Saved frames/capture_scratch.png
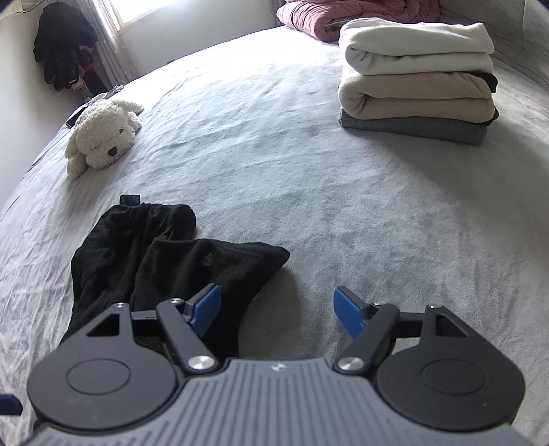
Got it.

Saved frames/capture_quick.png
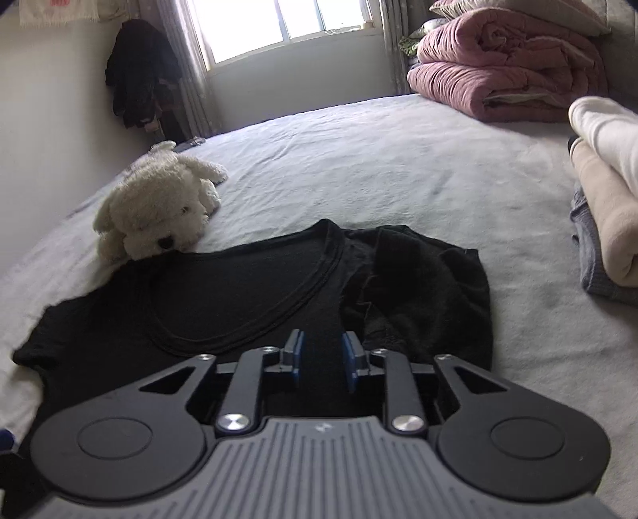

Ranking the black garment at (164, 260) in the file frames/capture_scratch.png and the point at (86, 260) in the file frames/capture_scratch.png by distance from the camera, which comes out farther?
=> The point at (86, 260) in the file frames/capture_scratch.png
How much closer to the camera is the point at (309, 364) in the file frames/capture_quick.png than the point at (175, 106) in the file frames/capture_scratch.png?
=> 13.9 in
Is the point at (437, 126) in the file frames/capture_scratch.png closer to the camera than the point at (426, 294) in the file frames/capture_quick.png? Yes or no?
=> No
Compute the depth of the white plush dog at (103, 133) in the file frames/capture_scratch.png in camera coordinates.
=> 14.8 in
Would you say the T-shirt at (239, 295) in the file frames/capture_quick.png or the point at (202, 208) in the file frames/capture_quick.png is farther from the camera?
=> The point at (202, 208) in the file frames/capture_quick.png
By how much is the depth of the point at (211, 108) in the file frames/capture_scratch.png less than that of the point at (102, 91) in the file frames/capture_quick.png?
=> 42.1 in
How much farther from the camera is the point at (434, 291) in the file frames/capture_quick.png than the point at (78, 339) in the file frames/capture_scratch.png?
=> 4.1 in
